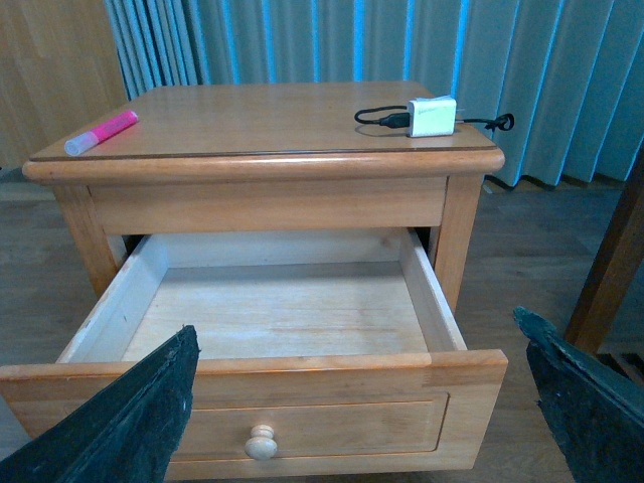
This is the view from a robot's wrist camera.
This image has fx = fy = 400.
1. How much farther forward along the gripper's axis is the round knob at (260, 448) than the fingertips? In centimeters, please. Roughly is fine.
10 cm
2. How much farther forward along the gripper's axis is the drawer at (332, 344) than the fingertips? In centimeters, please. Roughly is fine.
25 cm
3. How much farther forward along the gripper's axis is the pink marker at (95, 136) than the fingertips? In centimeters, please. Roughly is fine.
34 cm
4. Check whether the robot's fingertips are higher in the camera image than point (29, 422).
yes
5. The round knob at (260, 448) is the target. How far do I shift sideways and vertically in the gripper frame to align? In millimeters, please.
55 mm left, 207 mm down
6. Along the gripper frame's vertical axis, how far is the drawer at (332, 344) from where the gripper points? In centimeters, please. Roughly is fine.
24 cm down
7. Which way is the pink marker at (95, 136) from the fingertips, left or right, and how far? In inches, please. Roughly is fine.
10 in left
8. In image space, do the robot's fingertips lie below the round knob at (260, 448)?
no
